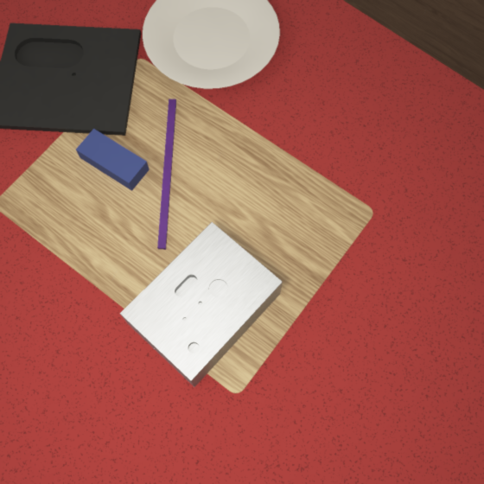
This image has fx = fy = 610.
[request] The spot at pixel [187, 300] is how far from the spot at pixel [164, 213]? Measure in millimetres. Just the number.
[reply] 136
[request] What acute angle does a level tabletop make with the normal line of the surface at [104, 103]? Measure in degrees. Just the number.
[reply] 90
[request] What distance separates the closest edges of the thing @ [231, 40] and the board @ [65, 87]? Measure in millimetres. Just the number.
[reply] 11
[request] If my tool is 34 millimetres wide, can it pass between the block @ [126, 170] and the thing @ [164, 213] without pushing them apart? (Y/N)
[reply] N
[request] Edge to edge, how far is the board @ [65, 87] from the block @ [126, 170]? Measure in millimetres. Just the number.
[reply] 5
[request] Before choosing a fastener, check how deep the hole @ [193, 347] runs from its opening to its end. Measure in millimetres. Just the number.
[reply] 8
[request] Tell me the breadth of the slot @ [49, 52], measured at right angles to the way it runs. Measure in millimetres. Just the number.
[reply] 48
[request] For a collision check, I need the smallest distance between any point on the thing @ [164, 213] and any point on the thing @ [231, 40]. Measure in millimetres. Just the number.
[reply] 22
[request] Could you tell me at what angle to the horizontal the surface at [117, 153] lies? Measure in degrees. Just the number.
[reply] 0
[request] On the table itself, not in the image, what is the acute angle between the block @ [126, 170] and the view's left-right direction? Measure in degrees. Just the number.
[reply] 34
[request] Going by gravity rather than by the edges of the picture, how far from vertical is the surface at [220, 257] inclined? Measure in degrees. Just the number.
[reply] 90
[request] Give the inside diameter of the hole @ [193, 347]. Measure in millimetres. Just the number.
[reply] 12
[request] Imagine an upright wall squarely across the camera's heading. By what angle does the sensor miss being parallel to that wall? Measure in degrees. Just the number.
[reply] 69
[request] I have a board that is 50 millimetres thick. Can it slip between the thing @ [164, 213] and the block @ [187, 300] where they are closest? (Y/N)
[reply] N
